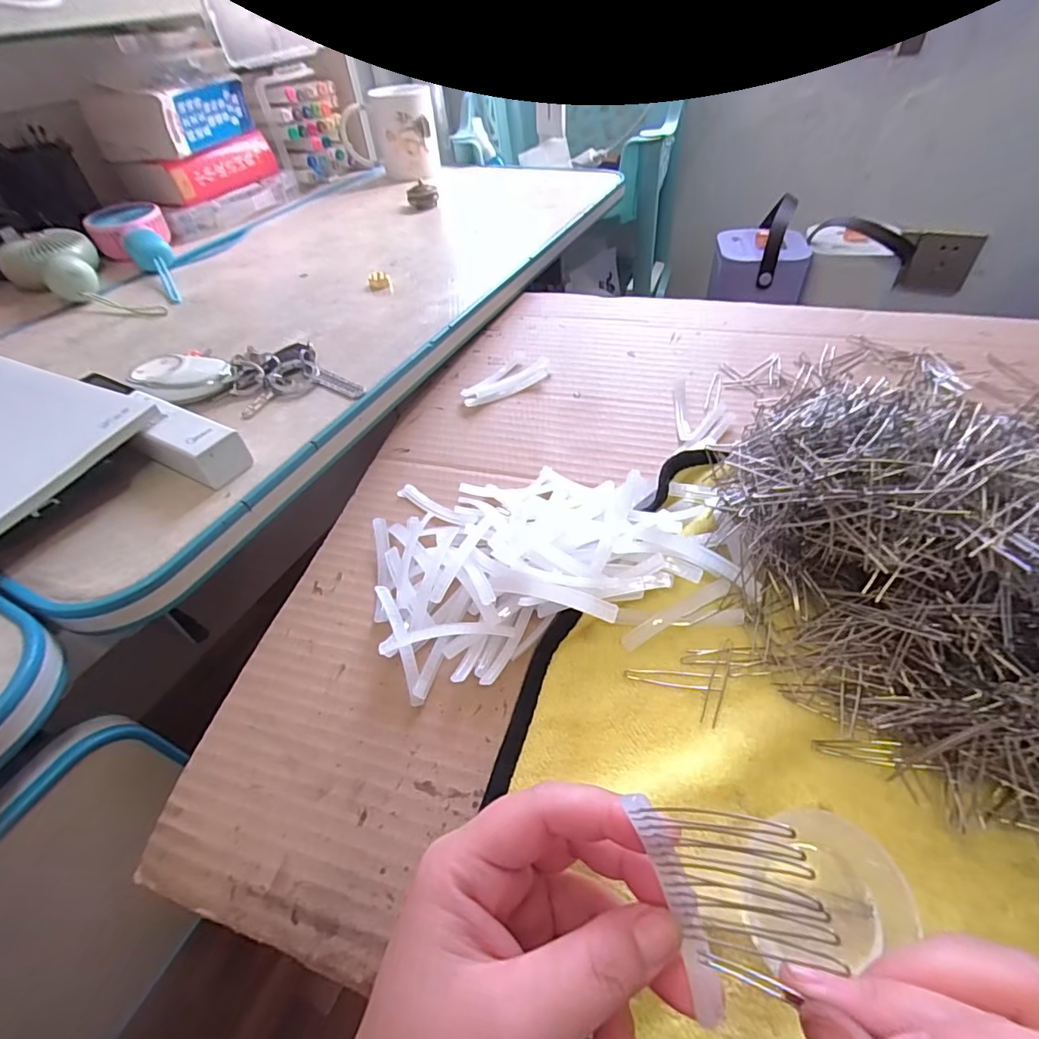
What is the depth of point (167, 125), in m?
0.591
